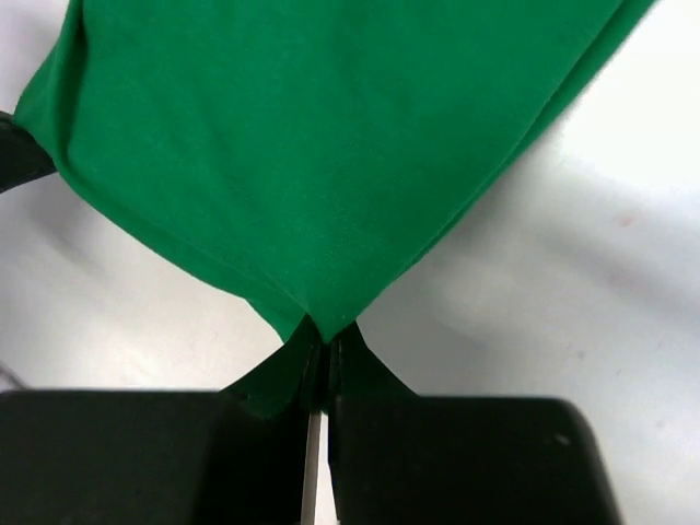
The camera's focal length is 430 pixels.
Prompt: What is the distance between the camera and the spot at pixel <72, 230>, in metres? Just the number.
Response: 0.272

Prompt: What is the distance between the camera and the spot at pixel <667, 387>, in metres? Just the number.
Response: 0.154

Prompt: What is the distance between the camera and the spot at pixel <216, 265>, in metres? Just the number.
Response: 0.180

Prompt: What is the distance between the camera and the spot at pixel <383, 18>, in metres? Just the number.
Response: 0.148

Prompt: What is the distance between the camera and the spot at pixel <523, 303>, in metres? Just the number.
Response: 0.168

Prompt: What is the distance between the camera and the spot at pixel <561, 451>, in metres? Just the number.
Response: 0.031

